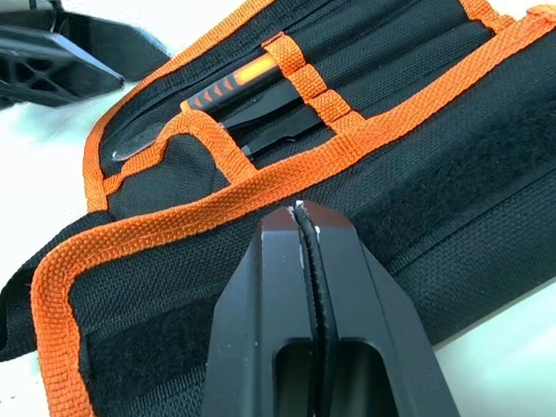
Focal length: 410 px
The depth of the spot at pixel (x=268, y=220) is 87 millimeters.
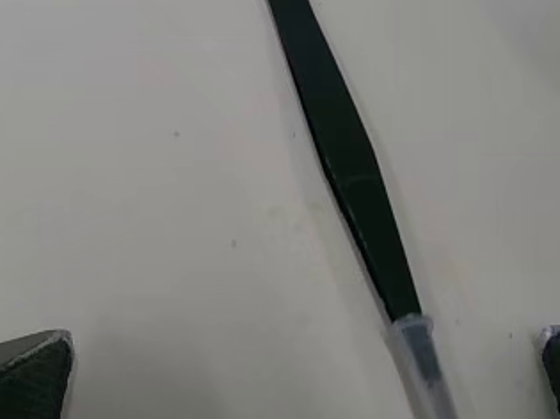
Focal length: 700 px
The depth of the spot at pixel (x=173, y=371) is 106 millimeters.
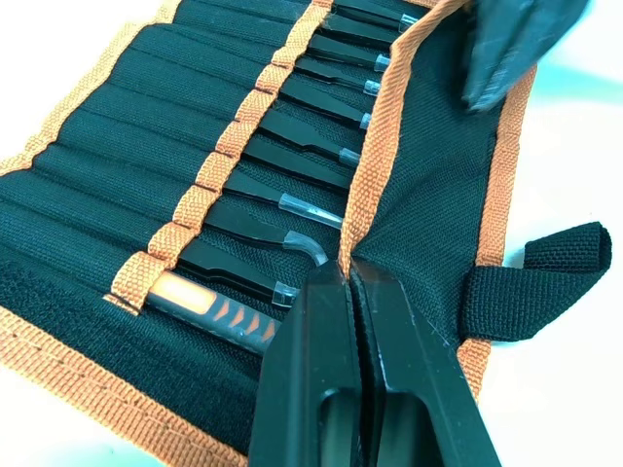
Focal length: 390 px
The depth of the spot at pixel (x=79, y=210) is 121 millimeters.
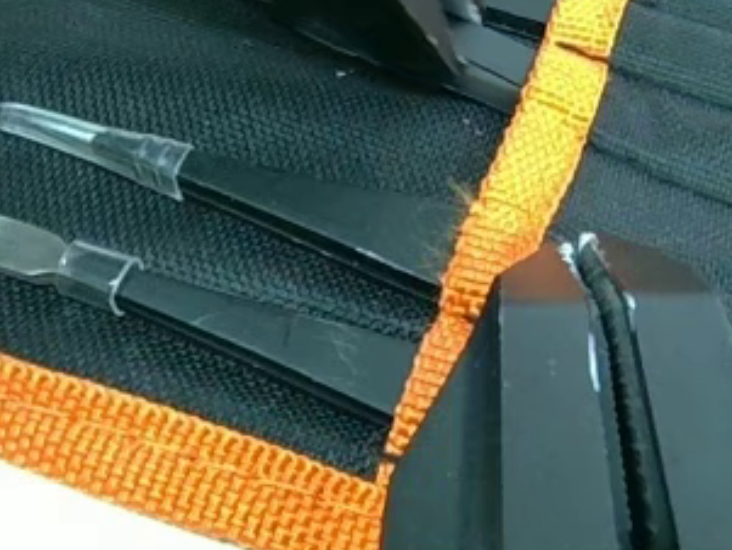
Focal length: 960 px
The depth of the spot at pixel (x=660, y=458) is 62 millimeters.
